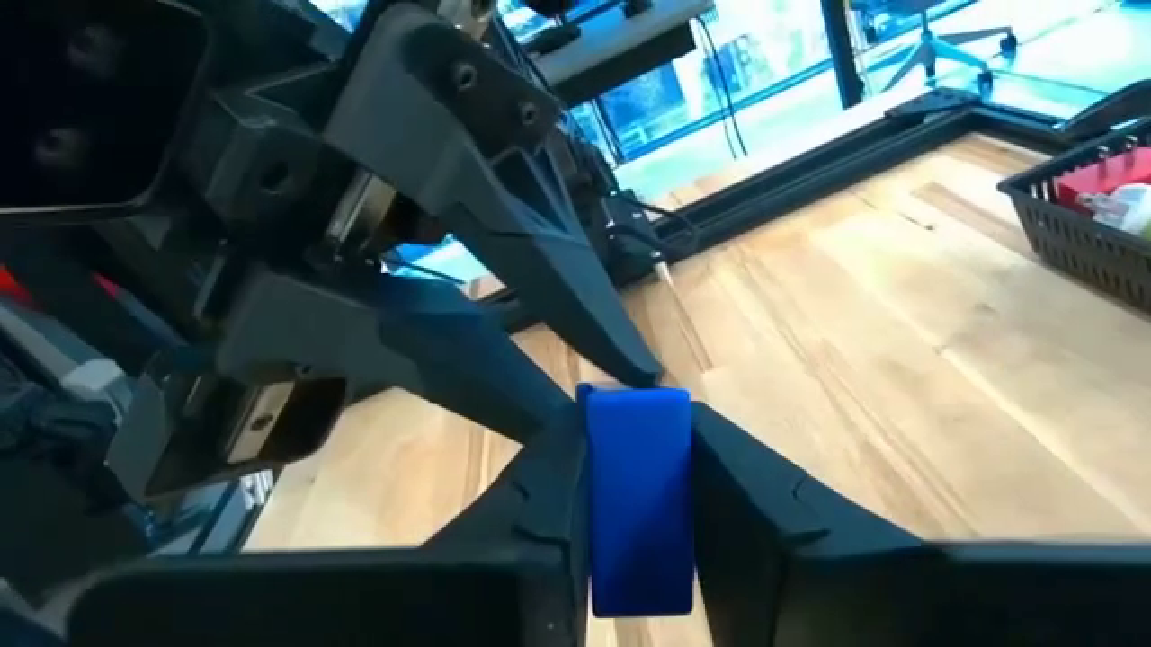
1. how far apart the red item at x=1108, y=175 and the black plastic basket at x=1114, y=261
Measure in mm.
51
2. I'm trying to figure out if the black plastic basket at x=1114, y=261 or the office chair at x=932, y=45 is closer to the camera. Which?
black plastic basket
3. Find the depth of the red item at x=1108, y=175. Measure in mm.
313
